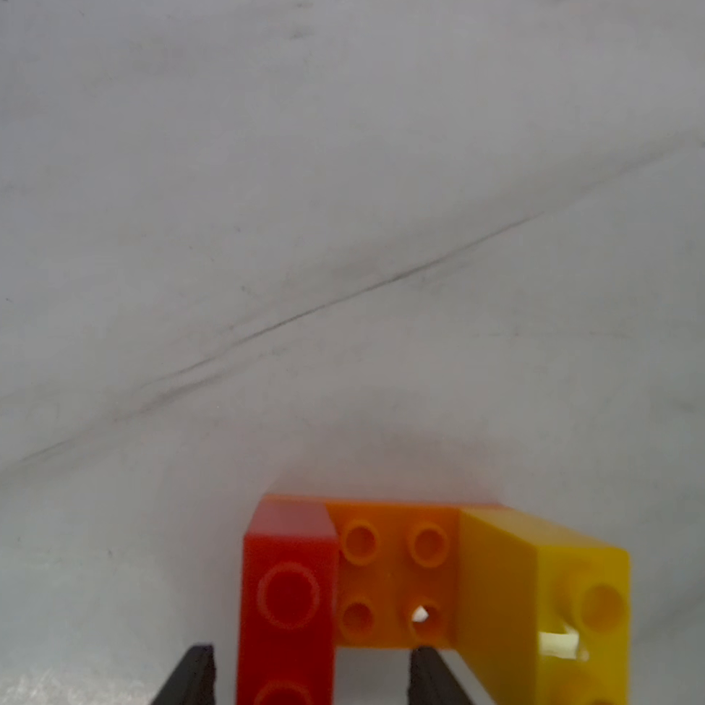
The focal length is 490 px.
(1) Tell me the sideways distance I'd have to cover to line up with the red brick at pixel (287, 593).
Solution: left by 0.4 cm
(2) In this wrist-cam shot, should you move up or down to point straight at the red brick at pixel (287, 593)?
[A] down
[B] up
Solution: B
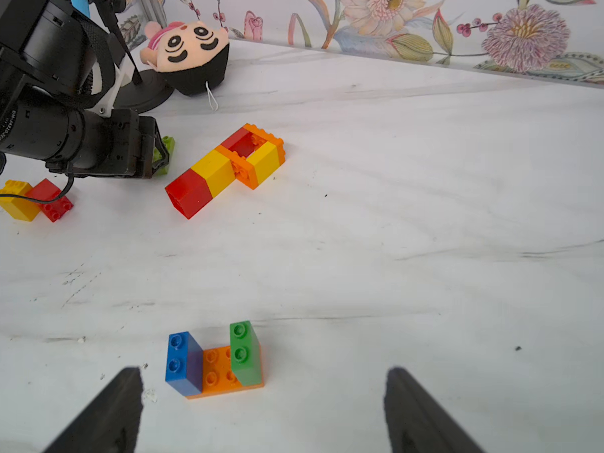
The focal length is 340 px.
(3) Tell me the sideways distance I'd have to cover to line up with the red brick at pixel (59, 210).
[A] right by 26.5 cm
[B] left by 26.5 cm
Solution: B
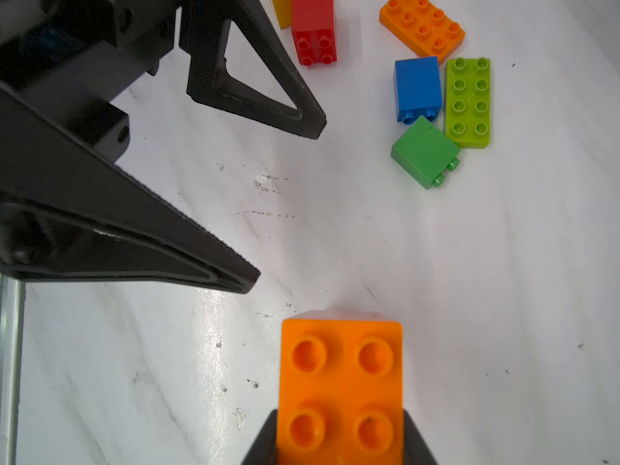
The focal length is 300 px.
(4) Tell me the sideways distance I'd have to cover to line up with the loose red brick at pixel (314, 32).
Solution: left by 1.9 cm
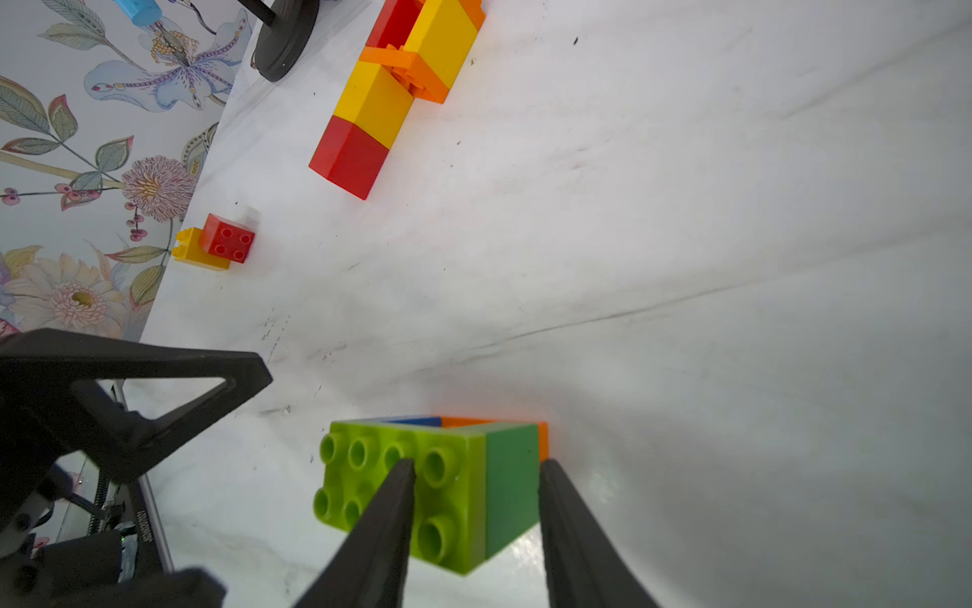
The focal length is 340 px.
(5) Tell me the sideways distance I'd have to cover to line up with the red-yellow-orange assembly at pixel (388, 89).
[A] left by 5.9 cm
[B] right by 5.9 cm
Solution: A
